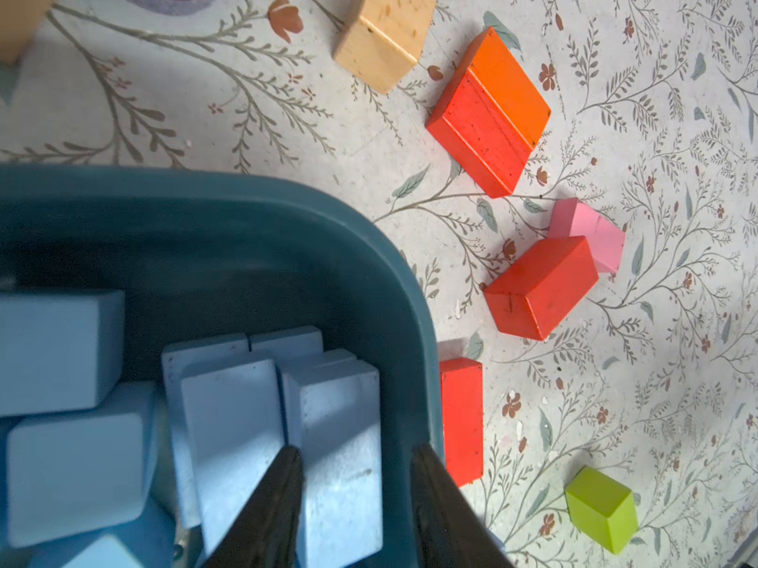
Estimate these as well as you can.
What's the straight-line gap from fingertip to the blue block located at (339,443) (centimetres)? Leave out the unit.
0.9
